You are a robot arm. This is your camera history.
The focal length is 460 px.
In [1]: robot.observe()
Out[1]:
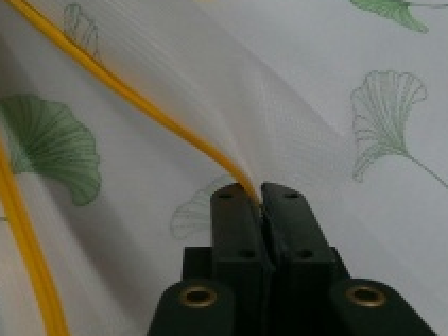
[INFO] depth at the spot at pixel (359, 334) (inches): 2.4
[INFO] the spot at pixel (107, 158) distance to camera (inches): 6.2
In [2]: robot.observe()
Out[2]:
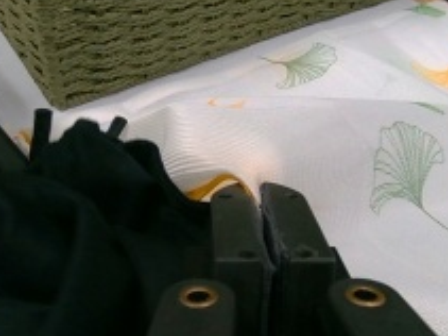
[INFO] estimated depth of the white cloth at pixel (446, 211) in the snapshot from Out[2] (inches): 10.9
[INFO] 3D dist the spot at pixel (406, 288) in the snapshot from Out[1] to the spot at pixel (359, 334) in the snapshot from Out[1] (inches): 4.9
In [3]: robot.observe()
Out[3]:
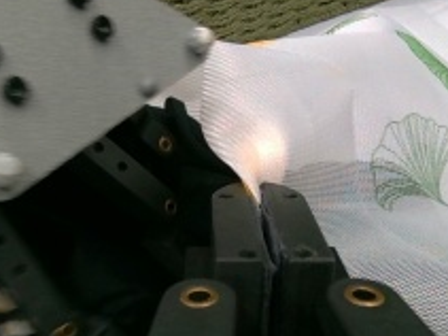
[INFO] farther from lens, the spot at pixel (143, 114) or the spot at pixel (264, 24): spot at pixel (264, 24)
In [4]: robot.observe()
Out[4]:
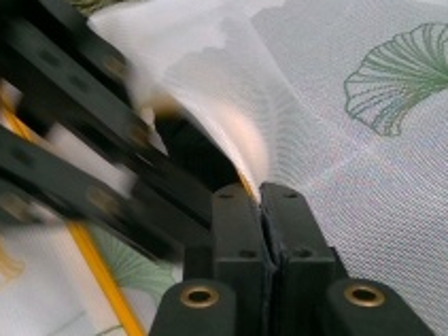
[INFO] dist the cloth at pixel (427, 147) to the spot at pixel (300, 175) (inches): 2.9
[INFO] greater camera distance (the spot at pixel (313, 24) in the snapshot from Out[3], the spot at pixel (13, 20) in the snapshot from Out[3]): spot at pixel (313, 24) in the snapshot from Out[3]
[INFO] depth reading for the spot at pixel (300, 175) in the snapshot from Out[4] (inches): 9.2
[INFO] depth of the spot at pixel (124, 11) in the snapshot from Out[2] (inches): 10.6
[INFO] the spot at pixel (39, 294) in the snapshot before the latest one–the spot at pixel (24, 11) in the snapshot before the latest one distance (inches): 2.9
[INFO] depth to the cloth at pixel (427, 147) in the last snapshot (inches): 9.8
